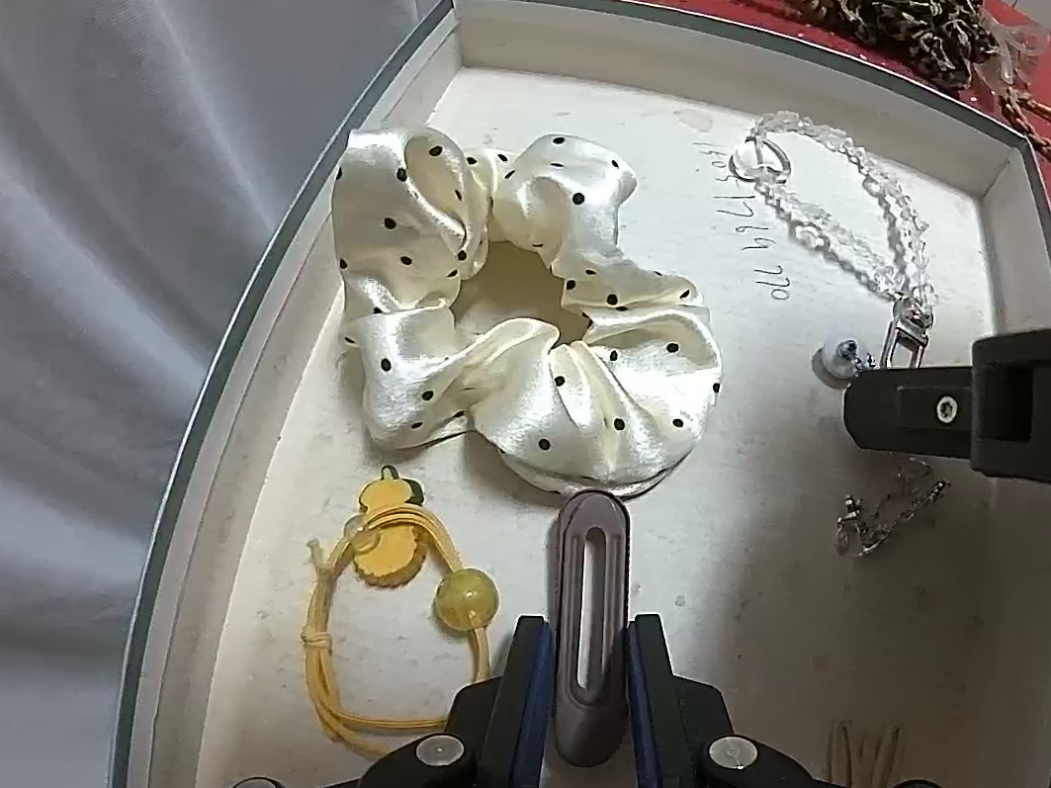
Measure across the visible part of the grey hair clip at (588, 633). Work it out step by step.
Physical span ≈ 6.1 cm
Edge pixels: (588, 490), (588, 767)
Apparent span = 767 − 490 = 277 px
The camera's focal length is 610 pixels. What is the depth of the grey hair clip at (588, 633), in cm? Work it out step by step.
Depth = focal length × physical span ÷ apparent span = 610 × 6.1 ÷ 277 = 13.4 cm
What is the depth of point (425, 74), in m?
0.161
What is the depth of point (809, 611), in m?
0.136
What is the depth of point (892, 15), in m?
0.186
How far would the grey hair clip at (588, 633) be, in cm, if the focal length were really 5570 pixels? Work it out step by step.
Depth = focal length × physical span ÷ apparent span = 5570 × 6.1 ÷ 277 = 122.7 cm
